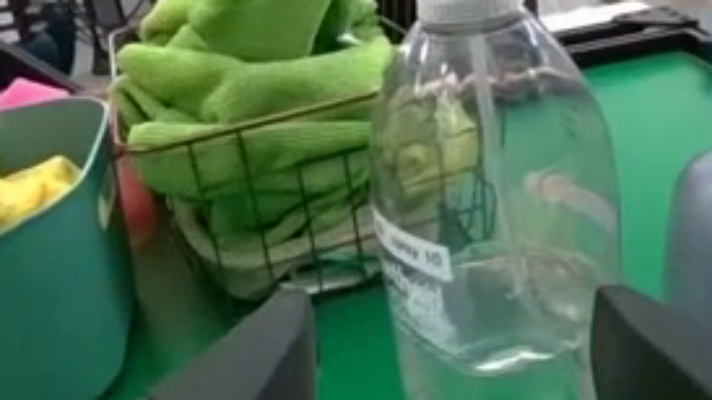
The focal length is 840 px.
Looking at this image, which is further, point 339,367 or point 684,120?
point 684,120

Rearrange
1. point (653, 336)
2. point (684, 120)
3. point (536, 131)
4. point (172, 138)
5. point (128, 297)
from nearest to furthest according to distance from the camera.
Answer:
point (653, 336) < point (536, 131) < point (172, 138) < point (128, 297) < point (684, 120)

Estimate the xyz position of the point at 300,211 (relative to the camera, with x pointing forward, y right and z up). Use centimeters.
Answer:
(45.3, -3.0, -0.6)

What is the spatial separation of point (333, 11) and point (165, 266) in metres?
0.21

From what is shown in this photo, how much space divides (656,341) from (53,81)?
2.294 ft

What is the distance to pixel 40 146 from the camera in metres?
0.51

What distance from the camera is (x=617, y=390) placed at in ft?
0.32

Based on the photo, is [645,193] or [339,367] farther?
[645,193]

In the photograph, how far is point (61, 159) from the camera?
1.603 ft

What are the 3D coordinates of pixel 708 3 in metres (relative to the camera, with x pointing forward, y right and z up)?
(0.859, 0.362, 0.202)

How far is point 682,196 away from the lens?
0.943 ft

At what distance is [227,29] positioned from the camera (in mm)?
434

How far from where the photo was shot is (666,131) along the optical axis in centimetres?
62.1

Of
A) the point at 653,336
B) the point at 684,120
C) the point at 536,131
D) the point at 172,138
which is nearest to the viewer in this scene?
the point at 653,336

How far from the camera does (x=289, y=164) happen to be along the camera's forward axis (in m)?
0.43

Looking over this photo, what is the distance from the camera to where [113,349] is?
1.444ft

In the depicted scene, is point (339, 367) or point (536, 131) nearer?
point (536, 131)

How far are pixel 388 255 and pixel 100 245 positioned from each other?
0.20 metres

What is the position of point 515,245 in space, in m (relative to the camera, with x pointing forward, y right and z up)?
(0.262, 0.050, -0.014)

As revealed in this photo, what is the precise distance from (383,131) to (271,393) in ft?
0.66

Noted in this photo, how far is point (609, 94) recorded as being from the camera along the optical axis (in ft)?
2.30

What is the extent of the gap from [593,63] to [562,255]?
1.772 feet

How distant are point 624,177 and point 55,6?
6.526ft
